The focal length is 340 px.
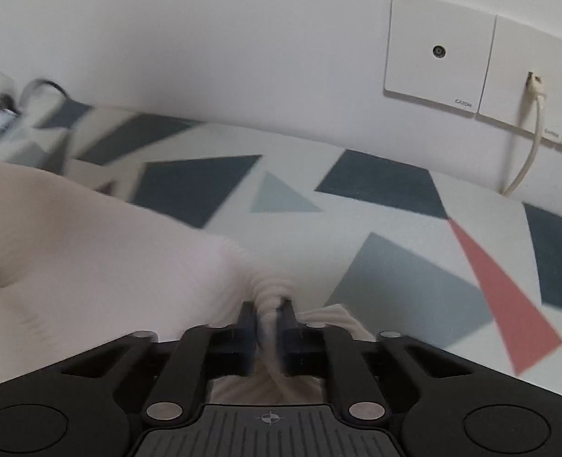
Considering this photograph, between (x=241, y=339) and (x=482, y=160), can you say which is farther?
(x=482, y=160)

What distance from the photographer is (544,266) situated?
8.02 inches

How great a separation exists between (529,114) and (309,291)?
233 millimetres

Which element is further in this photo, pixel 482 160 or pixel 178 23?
pixel 178 23

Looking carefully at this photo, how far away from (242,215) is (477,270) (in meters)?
0.17

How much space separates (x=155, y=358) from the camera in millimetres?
81

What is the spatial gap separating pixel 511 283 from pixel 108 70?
1.644 ft

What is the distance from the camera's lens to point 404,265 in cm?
21.3

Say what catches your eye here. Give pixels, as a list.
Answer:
- pale cable (538, 130)
- cream ribbed knit sweater (66, 258)

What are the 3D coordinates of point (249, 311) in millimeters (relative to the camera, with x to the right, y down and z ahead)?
(-11, 29, 119)

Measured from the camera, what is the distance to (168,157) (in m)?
0.31

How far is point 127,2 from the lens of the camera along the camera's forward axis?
0.31 meters

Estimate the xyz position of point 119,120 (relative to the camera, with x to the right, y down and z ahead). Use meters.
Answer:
(-0.202, -0.137, 0.386)

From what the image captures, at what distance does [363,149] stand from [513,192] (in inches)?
5.99

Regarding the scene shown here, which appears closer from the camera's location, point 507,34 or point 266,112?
point 507,34

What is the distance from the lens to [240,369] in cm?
9.1

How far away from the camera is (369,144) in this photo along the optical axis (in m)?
0.32

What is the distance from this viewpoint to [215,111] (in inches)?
14.36
